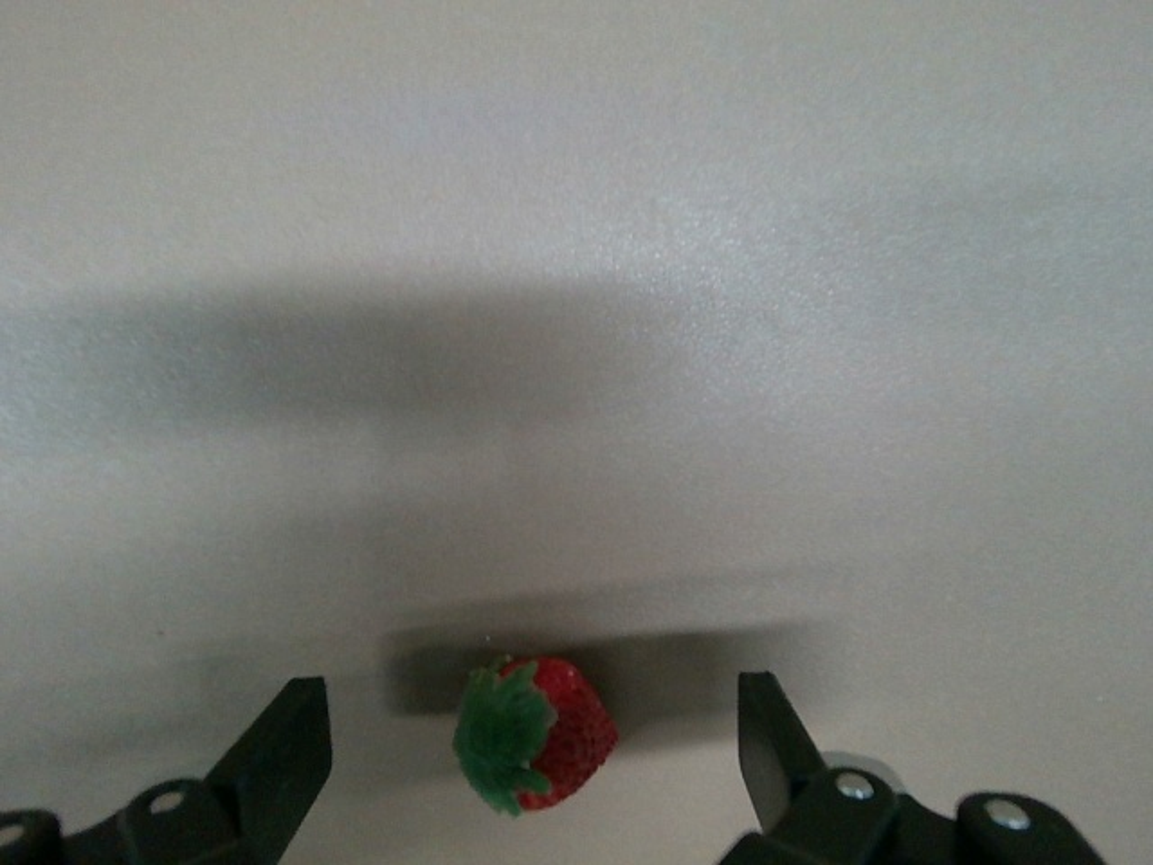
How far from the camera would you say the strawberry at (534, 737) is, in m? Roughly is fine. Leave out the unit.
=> 0.14
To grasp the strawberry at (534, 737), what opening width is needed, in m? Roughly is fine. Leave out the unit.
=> 0.03
